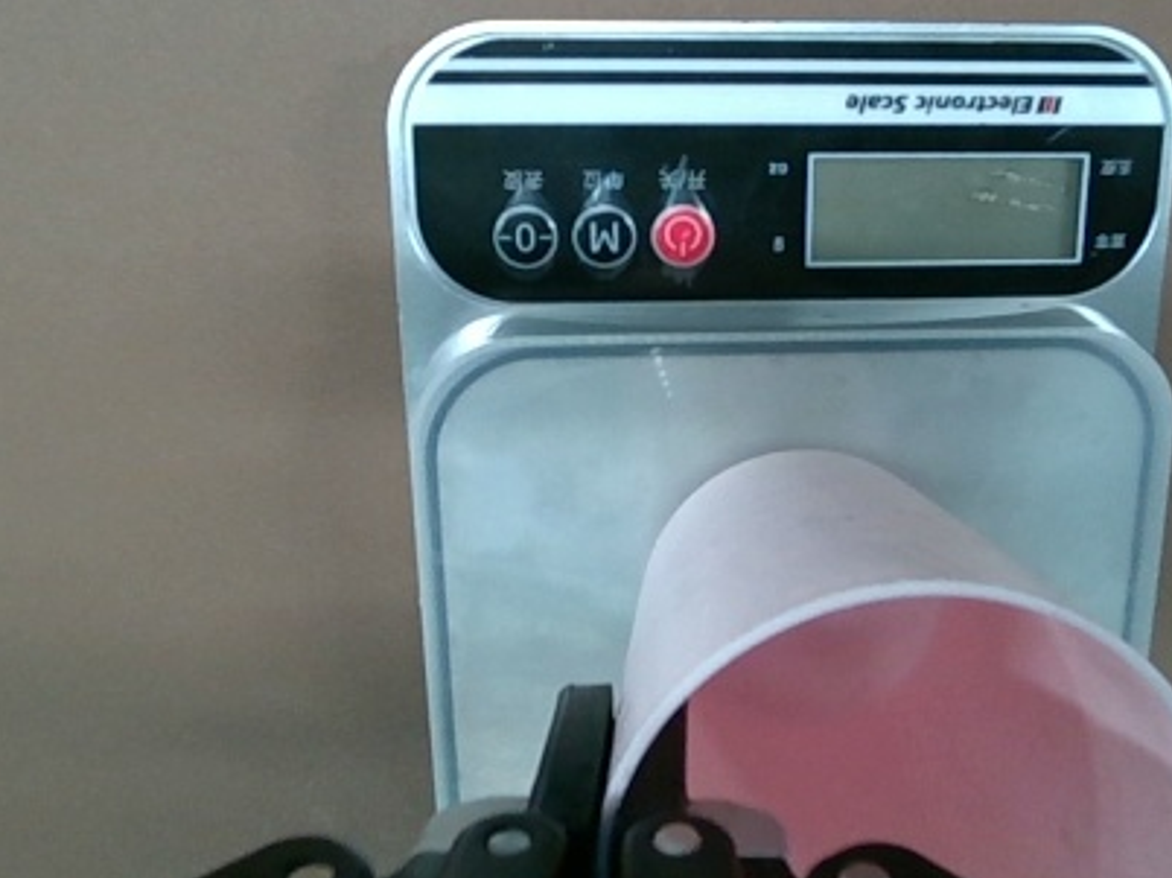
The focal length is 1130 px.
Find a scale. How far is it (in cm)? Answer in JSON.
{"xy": [698, 246], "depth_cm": 21.2}
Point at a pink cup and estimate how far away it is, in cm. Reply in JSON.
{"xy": [887, 684], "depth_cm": 21.4}
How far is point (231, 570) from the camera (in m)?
0.243
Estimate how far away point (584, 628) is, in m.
0.216
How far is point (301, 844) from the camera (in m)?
0.113
